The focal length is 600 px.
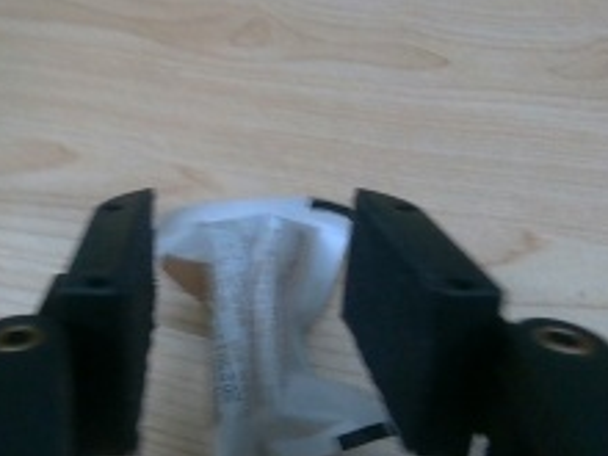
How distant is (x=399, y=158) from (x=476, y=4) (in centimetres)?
7.2

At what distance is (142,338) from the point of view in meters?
0.08

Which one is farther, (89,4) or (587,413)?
(89,4)

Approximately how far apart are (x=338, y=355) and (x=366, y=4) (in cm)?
12.0

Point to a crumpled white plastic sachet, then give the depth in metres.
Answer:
[263,341], 0.109 metres

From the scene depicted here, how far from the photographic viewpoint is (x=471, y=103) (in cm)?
17.9

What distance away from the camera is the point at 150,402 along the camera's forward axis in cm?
12.1

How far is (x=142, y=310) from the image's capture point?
80 mm

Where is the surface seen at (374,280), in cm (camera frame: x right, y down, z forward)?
(1.0, 0.8, 9.2)

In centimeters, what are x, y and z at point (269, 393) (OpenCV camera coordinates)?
(-0.6, 2.9, 10.6)

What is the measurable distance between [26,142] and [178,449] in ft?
0.30

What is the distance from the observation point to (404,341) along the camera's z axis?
8.3 centimetres

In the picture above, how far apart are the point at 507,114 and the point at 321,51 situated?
55 mm

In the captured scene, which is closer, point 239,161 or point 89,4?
point 239,161

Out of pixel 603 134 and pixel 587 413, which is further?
pixel 603 134

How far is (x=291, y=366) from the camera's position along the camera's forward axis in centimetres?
11.4

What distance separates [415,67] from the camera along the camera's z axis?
7.26 inches

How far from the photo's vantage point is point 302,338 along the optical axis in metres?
0.12
